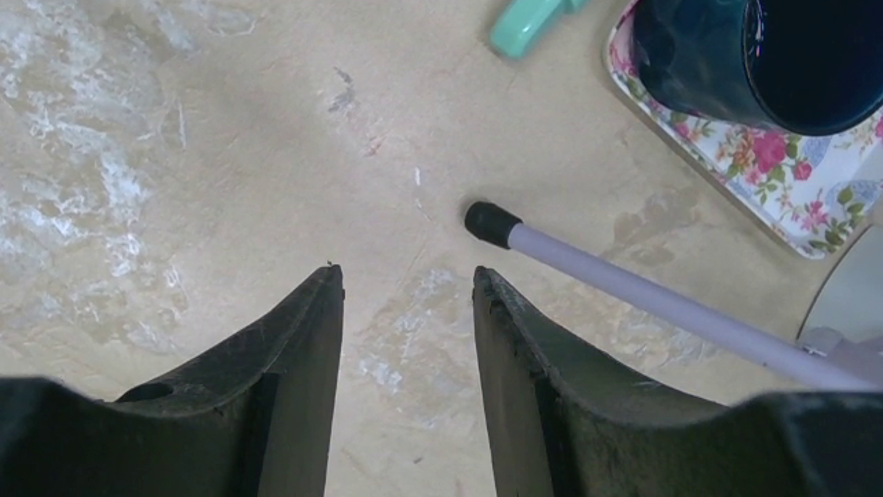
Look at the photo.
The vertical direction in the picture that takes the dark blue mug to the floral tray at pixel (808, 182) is down.
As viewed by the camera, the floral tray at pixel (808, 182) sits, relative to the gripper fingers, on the right.
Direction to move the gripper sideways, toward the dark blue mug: right.
